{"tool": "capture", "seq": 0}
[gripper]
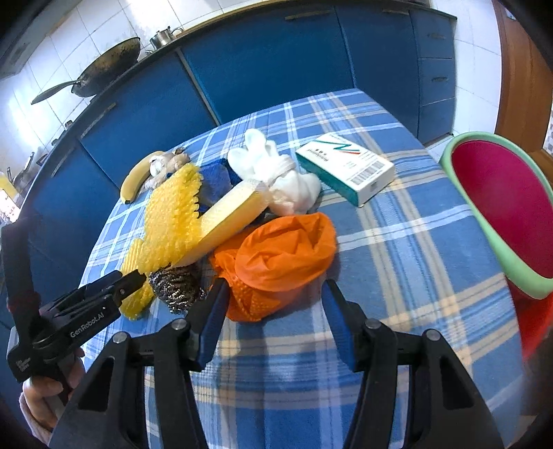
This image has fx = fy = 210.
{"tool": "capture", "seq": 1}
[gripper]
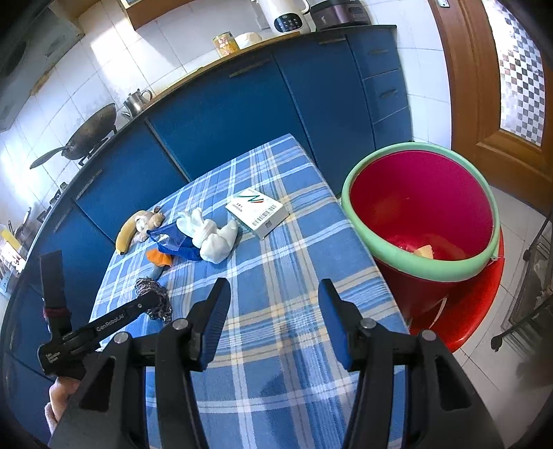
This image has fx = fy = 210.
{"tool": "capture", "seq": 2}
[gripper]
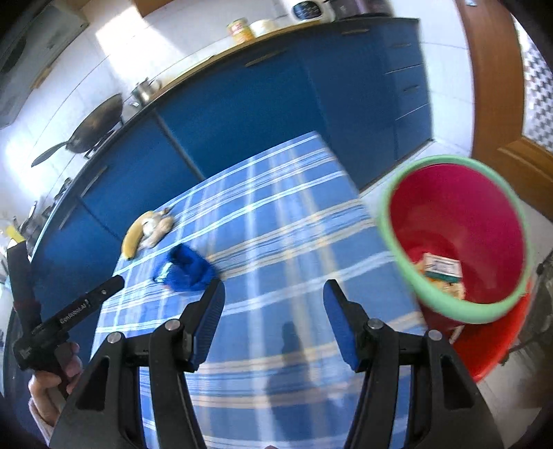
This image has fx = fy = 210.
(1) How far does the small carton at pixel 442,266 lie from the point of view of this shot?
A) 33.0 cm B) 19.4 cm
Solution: A
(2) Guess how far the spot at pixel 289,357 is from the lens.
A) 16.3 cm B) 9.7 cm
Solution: A
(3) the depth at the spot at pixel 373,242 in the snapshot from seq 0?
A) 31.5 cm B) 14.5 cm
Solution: B
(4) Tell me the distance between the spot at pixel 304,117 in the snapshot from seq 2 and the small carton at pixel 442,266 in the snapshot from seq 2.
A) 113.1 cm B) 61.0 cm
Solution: B
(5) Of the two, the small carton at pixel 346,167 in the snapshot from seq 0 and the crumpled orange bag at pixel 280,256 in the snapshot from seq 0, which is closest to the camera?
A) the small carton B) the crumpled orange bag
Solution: B
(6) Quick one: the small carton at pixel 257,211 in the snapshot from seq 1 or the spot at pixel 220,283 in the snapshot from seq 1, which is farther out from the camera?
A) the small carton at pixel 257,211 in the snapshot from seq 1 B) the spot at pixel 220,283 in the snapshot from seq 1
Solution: A
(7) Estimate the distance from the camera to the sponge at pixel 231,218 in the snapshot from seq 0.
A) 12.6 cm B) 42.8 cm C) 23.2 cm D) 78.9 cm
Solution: A
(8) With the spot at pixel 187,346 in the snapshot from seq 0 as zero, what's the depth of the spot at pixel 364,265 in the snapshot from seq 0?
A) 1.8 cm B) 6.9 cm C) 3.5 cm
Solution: B
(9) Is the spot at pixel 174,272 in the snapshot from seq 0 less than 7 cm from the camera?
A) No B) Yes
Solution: A
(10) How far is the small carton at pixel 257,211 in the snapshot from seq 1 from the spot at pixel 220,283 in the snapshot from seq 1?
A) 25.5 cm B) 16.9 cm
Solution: B
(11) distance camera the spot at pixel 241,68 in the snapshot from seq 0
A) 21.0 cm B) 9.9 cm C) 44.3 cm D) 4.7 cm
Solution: C
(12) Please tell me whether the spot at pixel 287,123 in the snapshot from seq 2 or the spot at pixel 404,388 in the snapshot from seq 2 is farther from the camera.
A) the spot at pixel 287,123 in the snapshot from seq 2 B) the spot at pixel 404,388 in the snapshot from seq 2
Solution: A
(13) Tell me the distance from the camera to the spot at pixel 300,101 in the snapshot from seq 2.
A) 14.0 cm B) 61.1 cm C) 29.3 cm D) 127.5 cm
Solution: B
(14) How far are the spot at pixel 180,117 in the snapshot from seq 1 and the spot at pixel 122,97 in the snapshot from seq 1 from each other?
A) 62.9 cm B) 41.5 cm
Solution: A
